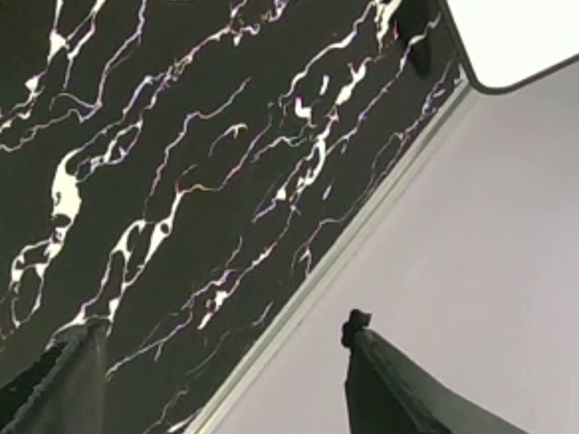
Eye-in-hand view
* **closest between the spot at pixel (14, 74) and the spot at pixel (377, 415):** The spot at pixel (377, 415).
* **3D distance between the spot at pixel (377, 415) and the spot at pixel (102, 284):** 294 mm.
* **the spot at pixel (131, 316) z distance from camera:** 411 mm.
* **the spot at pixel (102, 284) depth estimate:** 390 mm.
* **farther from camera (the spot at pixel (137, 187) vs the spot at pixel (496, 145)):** The spot at pixel (496, 145).
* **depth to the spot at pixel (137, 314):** 413 mm.
